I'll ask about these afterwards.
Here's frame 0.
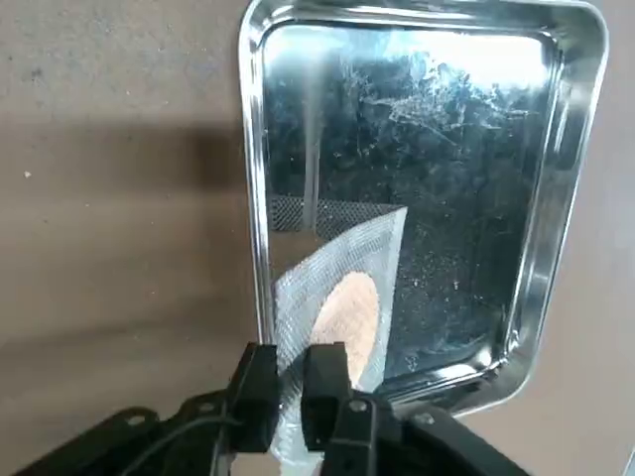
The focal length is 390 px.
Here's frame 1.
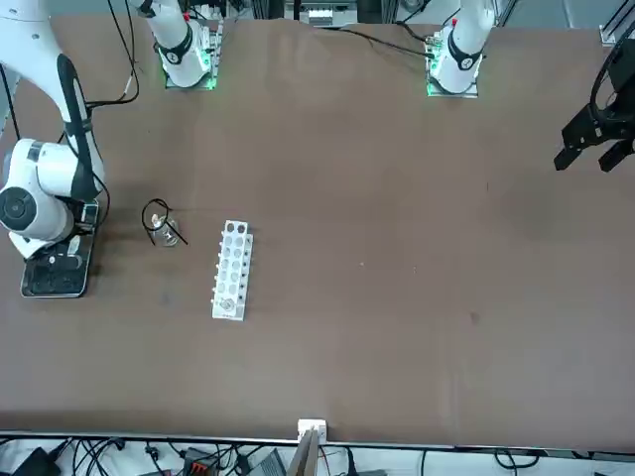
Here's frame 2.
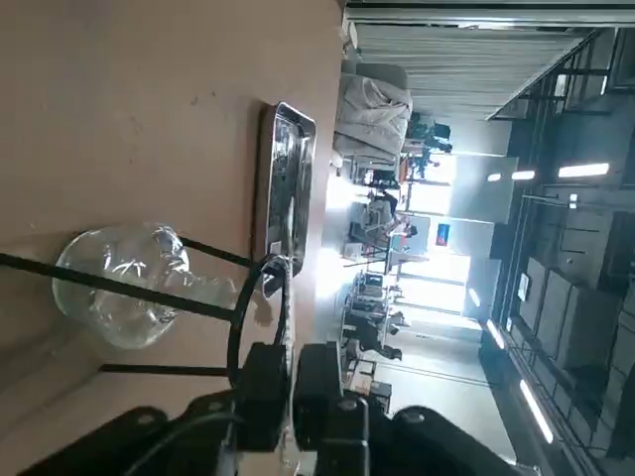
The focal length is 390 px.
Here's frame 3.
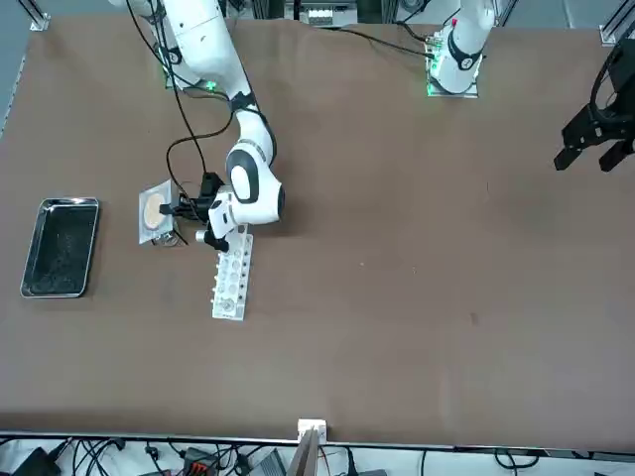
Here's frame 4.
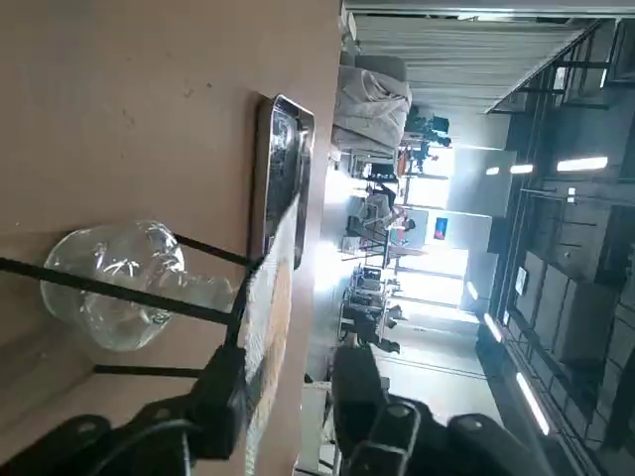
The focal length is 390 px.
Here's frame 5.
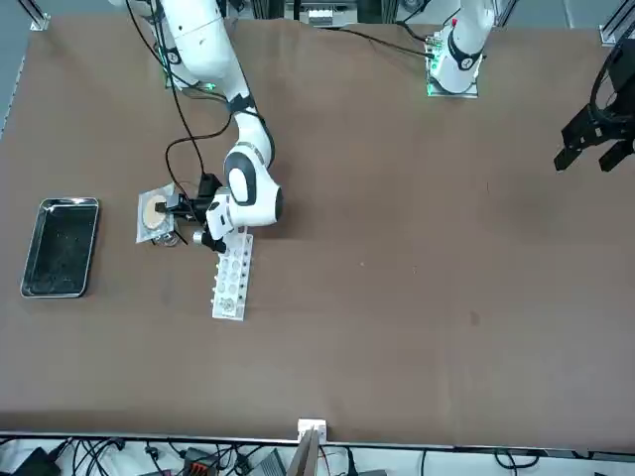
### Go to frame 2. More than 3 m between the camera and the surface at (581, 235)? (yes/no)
yes

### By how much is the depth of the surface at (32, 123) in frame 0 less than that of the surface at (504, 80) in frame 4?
4.734 m

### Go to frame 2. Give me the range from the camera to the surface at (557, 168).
5.372 m

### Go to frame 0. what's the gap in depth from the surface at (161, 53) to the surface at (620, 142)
0.108 m

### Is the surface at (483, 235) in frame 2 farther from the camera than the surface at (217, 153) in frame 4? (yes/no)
yes

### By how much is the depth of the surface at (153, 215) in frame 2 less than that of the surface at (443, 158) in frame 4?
5.572 m

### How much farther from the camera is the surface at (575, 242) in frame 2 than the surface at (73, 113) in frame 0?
4.688 m

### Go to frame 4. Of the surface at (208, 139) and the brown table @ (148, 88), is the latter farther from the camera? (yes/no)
no

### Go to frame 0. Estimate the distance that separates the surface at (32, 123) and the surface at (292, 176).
0.112 m

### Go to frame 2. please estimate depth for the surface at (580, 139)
4.897 m

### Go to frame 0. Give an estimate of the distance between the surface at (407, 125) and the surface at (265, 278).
0.113 m

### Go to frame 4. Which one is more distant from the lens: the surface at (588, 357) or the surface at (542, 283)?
the surface at (542, 283)

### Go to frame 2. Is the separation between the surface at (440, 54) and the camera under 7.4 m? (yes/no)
yes

